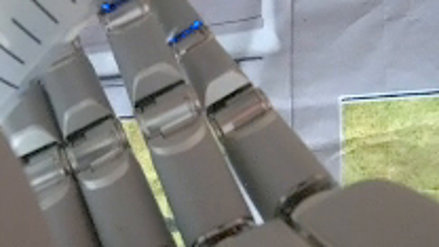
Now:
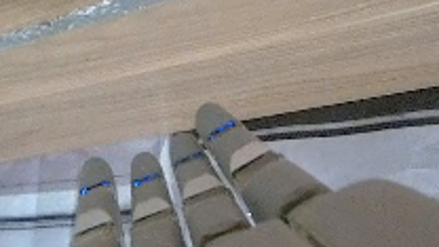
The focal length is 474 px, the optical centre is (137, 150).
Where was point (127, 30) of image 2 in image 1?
out of view
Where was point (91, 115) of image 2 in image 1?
out of view
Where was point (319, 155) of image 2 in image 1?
out of view
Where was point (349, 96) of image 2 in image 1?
out of view
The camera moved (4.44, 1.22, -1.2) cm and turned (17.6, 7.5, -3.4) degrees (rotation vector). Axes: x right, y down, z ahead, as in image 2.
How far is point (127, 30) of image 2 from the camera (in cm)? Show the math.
In image 1: out of view, so can't triangulate
Depth by eye ≈ 34.2 cm
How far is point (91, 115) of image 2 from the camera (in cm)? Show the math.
In image 1: out of view, so can't triangulate
Depth by eye ≈ 49.1 cm
